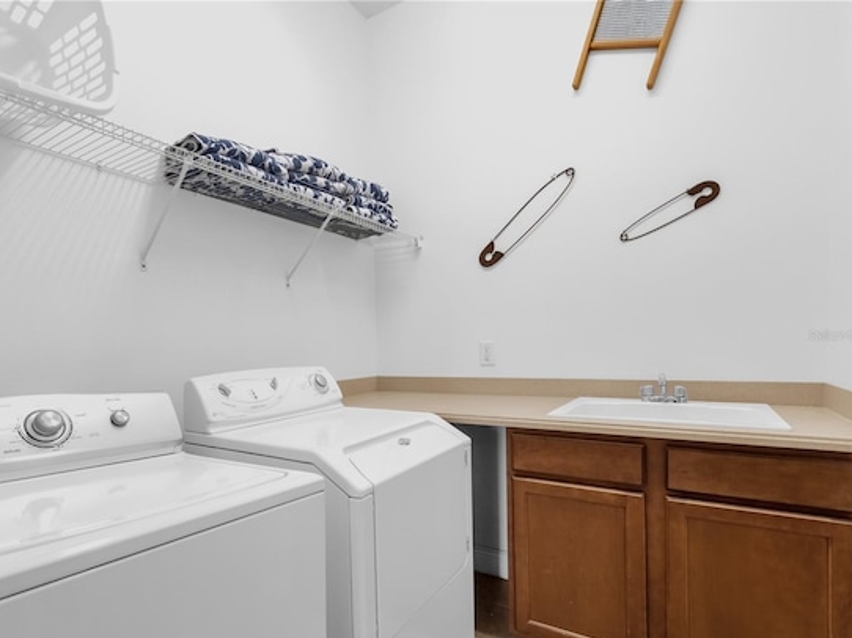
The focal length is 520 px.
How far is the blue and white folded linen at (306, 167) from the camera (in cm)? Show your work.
Endpoints: (266, 150), (346, 178)
True size ≈ 30.6 cm
Size in pixels = √((346 − 266)² + (178 − 150)²) = 85 px
Distance from the camera = focal length × true size / size in pixels = 520 × 30.6 / 85 = 187.2 cm
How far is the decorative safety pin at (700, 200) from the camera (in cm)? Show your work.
Endpoints: (619, 240), (720, 184)
True size ≈ 44.8 cm
Size in pixels = √((720 − 619)² + (240 − 184)²) = 115 px
Distance from the camera = focal length × true size / size in pixels = 520 × 44.8 / 115 = 202.6 cm
